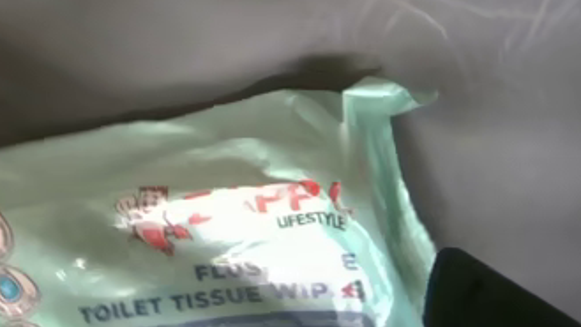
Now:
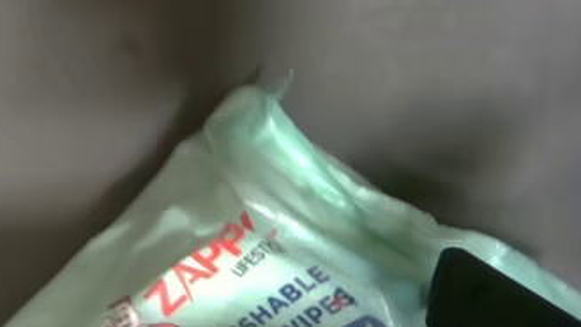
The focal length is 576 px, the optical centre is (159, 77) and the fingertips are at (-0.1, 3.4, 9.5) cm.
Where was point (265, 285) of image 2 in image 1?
[295, 245]
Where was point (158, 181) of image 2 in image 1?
[236, 108]
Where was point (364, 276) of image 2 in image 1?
[388, 283]
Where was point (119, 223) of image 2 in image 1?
[179, 122]
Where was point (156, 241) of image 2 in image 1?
[215, 157]
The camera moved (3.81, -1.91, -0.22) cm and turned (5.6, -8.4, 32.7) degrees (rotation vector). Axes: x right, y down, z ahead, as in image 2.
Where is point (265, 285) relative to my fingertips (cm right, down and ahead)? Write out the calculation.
In image 1: (295, 245)
Lens distortion: small
Corrected for the turn = (295, 245) rotated by (-5.6, 8.4, -32.7) degrees = (482, 182)
Parallax in x = 482 - 265 = 217 px
Pixels from centre = 482 - 159 = 323 px
Depth = (focal length * move right - pixels from centre * move ahead) / parallax = (576 * 3.81 - 323 * (-0.22)) / 217 = (2194.56 - (-71.06)) / 217 = 2265.62 / 217 = 10.4 cm
Right of the camera = (x - centre x) * depth / focal length = (265 - 159) * 10.4 / 576 = 1.9 cm
Down from the camera = (y - centre y) * depth / focal length = (285 - 77) * 10.4 / 576 = 3.8 cm
From the fingertips = (right, down, depth) - fingertips = (1.9, 3.8, 10.4) - (-0.1, 3.4, 9.5) = (2.0, 0.4, 0.9) cm
Between the fingers? maybe
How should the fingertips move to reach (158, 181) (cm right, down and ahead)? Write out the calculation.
In image 1: (236, 108)
Lens distortion: small
Corrected for the turn = (236, 108) rotated by (-5.6, 8.4, -32.7) degrees = (341, 91)
Parallax in x = 341 - 158 = 183 px
Pixels from centre = 341 - 159 = 182 px
Depth = (focal length * move right - pixels from centre * move ahead) / parallax = (576 * 3.81 - 182 * (-0.22)) / 183 = (2194.56 - (-40.04)) / 183 = 2234.6 / 183 = 12.2 cm
Right of the camera = (x - centre x) * depth / focal length = (158 - 159) * 12.2 / 576 = 0.0 cm
Down from the camera = (y - centre y) * depth / focal length = (181 - 77) * 12.2 / 576 = 2.2 cm
From the fingertips = (right, down, depth) - fingertips = (0.0, 2.2, 12.2) - (-0.1, 3.4, 9.5) = (0.1, -1.2, 2.7) cm
Between the fingers? no
